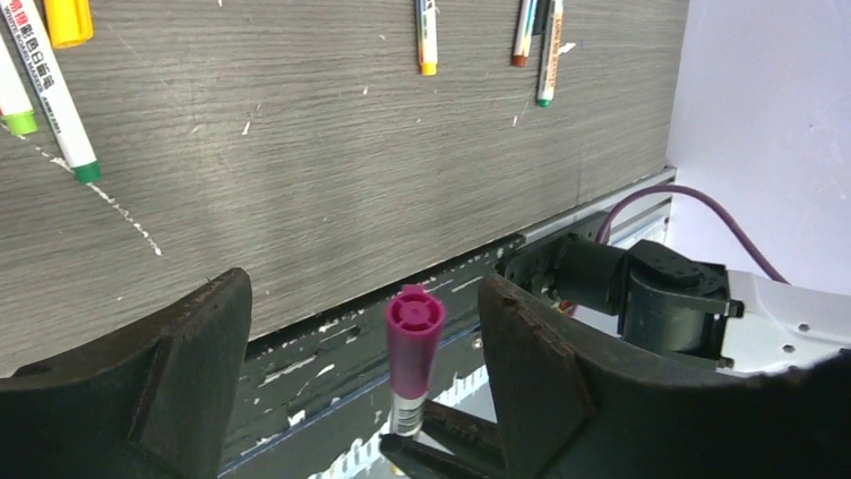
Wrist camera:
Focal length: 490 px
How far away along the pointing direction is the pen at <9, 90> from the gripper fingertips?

6.2 centimeters forward.

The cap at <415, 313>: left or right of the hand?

right

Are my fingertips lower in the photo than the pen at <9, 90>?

Yes.

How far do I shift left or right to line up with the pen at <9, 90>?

My estimate is 12.3 centimeters to the left.

